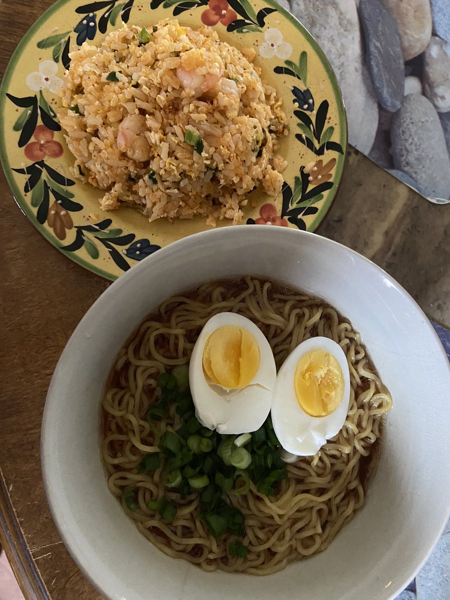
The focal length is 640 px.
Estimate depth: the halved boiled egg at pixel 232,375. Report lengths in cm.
30.6 centimetres
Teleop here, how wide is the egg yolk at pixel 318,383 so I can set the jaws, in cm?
2.4 centimetres
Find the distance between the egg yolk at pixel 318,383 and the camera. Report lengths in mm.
311 millimetres
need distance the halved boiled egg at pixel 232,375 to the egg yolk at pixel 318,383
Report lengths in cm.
4.3 centimetres
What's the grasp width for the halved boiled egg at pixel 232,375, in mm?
41 millimetres
